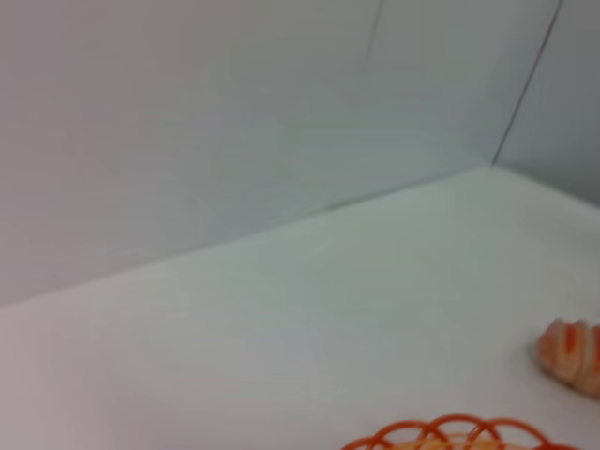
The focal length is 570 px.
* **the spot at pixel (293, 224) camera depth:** 53 centimeters
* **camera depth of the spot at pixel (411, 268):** 50 centimeters
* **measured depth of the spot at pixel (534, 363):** 42 centimeters
